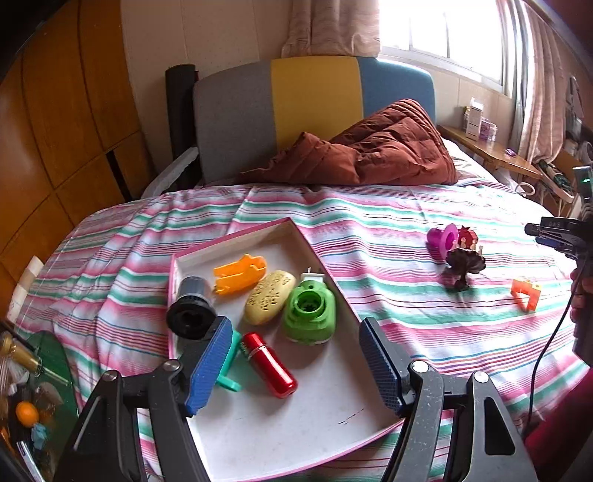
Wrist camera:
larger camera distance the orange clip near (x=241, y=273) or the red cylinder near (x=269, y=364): orange clip
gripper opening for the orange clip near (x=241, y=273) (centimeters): 4
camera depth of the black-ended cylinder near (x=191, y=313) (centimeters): 22
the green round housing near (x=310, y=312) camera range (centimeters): 21
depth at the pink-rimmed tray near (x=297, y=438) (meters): 0.16
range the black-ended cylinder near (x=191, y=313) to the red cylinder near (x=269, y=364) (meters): 0.10
